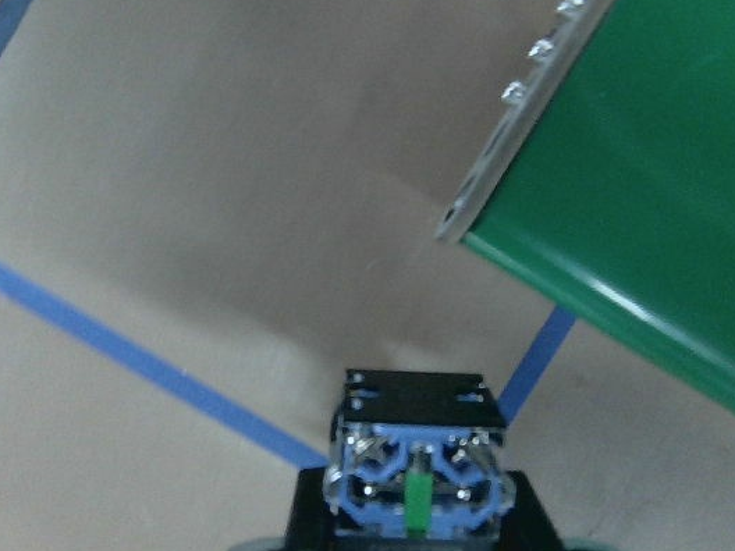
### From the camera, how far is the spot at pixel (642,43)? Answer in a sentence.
The spot at pixel (642,43) has a depth from the camera of 17.2 cm.

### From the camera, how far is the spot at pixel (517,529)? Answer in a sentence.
The spot at pixel (517,529) has a depth from the camera of 13.2 cm.

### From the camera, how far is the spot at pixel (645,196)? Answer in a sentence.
The spot at pixel (645,196) has a depth from the camera of 17.7 cm.

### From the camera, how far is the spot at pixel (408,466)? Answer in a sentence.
The spot at pixel (408,466) has a depth from the camera of 12.7 cm.

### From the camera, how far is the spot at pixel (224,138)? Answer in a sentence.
The spot at pixel (224,138) has a depth from the camera of 24.4 cm.

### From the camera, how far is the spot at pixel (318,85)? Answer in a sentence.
The spot at pixel (318,85) has a depth from the camera of 24.3 cm.

